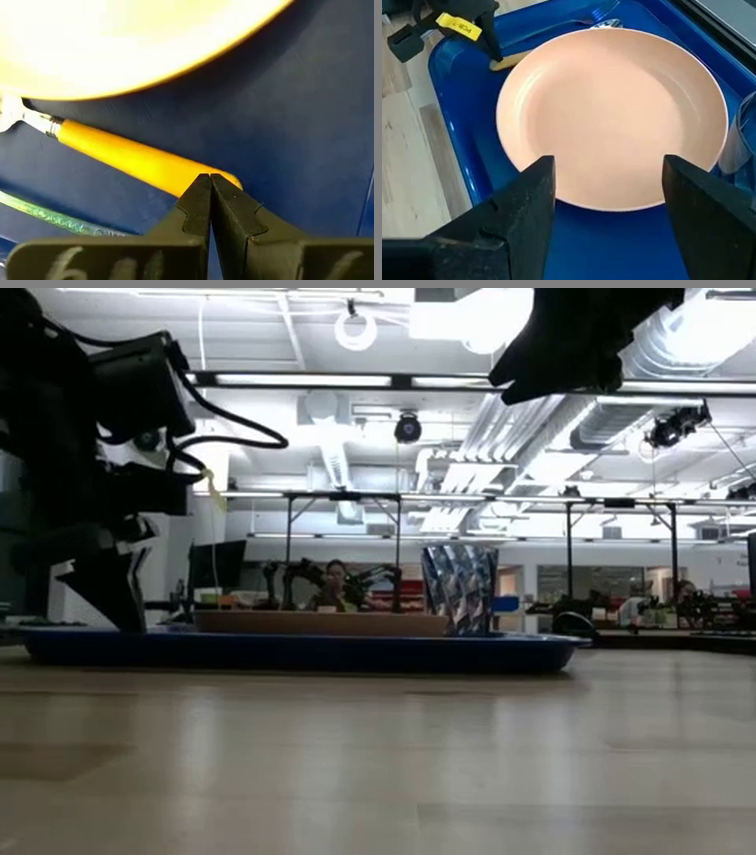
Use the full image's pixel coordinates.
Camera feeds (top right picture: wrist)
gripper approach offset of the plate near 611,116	0.27 metres
